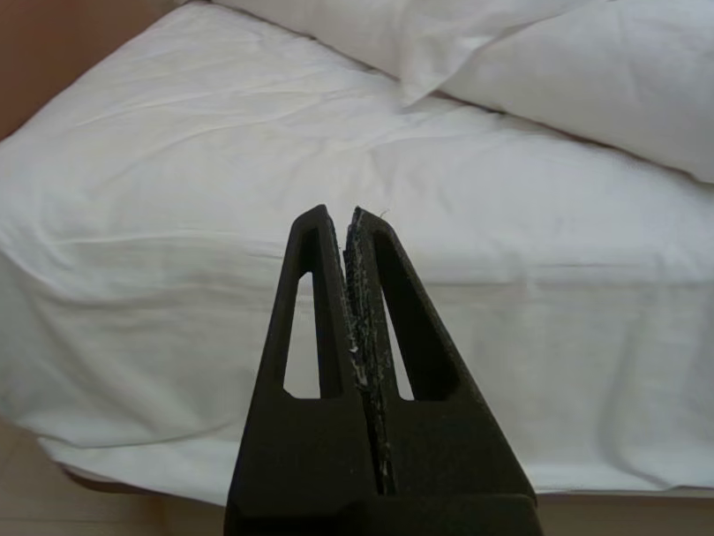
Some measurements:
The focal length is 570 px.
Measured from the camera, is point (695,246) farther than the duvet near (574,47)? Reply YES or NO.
NO
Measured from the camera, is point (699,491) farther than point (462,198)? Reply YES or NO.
YES
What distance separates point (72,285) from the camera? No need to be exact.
Roughly 449 mm
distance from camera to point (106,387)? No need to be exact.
Roughly 497 mm
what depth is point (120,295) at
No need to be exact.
Roughly 453 mm
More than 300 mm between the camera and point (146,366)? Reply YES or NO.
YES
